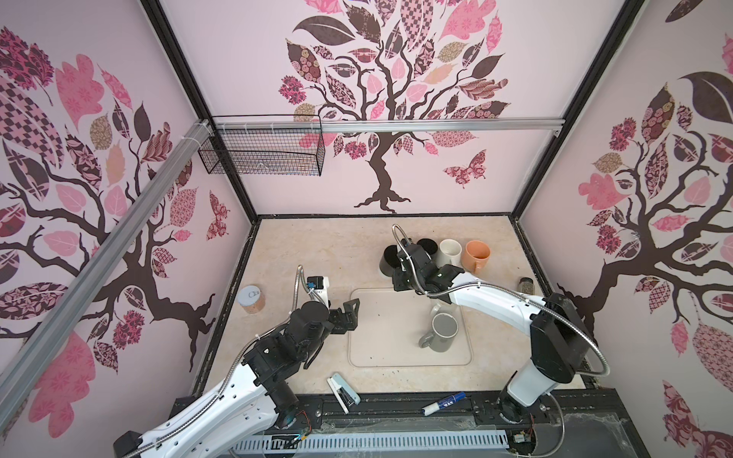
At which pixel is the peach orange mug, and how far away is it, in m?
(475, 258), 0.986 m
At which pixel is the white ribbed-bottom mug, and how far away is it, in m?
(449, 252), 1.077 m
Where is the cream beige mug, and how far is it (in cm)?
(444, 313), 81.9 cm
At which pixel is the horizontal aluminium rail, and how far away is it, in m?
(412, 125), 0.954 m
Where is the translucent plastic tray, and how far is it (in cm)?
(392, 322), 92.4 cm
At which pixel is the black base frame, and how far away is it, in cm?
(585, 426), 73.2 cm
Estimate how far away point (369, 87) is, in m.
0.870
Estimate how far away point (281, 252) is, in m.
1.111
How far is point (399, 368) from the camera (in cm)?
82.7
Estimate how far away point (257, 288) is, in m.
0.935
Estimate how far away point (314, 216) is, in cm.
126.0
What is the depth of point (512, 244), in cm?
114.5
